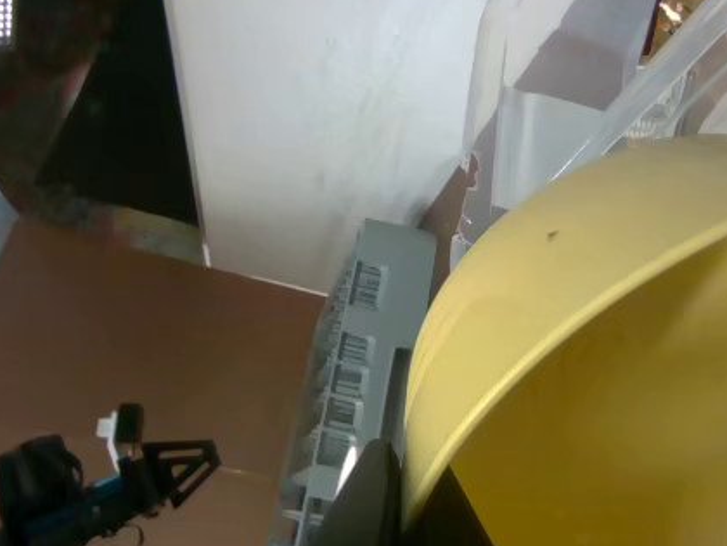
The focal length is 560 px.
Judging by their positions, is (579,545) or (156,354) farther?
(156,354)

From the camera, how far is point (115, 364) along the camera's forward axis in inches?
47.04

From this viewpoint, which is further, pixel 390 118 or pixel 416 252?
pixel 416 252

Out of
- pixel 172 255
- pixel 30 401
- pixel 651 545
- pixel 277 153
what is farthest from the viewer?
pixel 172 255

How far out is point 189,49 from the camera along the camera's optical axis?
2.128ft

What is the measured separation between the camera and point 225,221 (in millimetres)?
1066

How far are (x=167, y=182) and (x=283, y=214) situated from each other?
21.3 centimetres

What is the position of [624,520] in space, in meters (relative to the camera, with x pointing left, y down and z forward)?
(-0.063, 0.059, 0.131)

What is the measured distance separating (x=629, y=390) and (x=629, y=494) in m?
0.026

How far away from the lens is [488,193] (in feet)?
0.856

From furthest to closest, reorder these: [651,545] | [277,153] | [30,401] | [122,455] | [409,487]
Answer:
[30,401] > [277,153] > [122,455] > [651,545] > [409,487]

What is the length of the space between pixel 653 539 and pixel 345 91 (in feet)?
1.970

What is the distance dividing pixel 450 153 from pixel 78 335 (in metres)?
0.894

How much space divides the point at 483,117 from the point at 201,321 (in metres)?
1.069

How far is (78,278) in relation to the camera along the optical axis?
4.076 feet

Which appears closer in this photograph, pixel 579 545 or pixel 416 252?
pixel 579 545

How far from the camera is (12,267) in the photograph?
122.5cm

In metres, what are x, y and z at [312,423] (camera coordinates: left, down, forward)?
(0.096, 0.290, 1.098)

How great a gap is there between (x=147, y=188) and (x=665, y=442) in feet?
3.397

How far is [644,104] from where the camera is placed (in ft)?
0.759

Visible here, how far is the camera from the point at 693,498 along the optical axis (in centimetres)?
12.8

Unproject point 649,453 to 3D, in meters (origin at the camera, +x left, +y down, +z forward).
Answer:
(-0.070, 0.044, 0.132)

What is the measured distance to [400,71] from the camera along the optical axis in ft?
1.988
